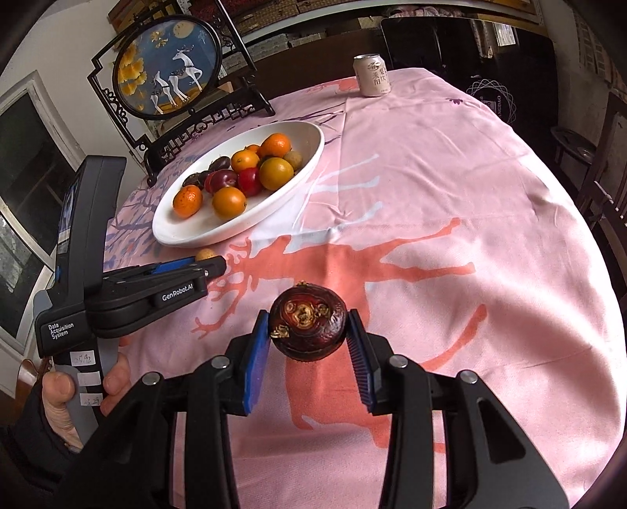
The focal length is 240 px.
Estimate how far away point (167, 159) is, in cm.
57.1
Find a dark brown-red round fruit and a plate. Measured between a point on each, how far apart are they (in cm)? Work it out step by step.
Dark brown-red round fruit: pixel (308, 327), depth ≈ 10.8 cm
Plate: pixel (195, 239), depth ≈ 20.7 cm
Difference across the image ≈ 11.6 cm
Depth difference = 20.7 − 10.8 = 9.9 cm
Straight-line distance = √(difference across the image² + depth difference²) = √(11.6² + 9.9²) = 15.3 cm
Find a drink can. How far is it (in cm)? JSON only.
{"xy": [371, 75], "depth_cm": 35.8}
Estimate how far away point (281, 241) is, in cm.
21.7
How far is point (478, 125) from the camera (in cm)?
22.3
